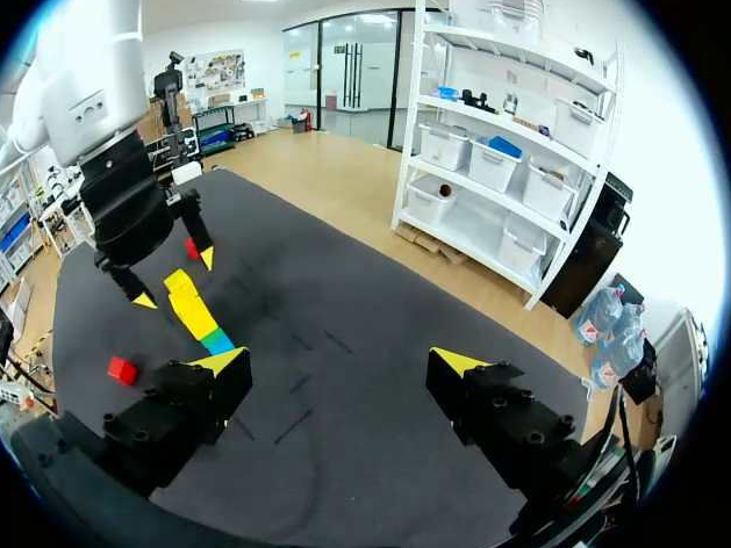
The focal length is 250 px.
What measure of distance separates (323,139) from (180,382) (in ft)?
12.070

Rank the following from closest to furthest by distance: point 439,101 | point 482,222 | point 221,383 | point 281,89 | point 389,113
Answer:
point 221,383 < point 439,101 < point 482,222 < point 389,113 < point 281,89

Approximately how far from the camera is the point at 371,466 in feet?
0.654

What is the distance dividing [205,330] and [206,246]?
96 millimetres

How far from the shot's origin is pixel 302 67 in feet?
8.790

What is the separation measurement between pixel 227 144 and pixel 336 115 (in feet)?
5.387

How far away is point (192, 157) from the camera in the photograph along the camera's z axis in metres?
2.138

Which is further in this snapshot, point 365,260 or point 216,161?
point 216,161

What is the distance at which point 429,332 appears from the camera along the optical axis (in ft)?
1.079

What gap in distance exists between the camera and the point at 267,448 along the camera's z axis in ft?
0.649

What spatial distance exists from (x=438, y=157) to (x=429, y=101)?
1.088ft

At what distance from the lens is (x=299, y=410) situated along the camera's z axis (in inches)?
9.35

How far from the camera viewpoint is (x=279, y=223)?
0.481 metres

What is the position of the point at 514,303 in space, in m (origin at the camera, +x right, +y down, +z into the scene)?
(0.895, 0.183, 1.277)

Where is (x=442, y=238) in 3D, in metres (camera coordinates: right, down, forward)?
(0.478, -0.217, 1.469)

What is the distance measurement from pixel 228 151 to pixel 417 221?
289.4 cm

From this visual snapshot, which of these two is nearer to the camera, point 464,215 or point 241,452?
point 241,452

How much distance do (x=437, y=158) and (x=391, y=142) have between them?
1.992 m

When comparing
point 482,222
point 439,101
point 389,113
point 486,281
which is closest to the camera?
point 439,101

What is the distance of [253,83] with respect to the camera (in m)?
2.552

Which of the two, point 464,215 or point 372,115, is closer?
point 464,215

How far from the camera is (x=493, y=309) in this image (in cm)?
124.3

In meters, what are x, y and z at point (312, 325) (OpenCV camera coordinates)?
(-0.071, 0.070, 0.321)
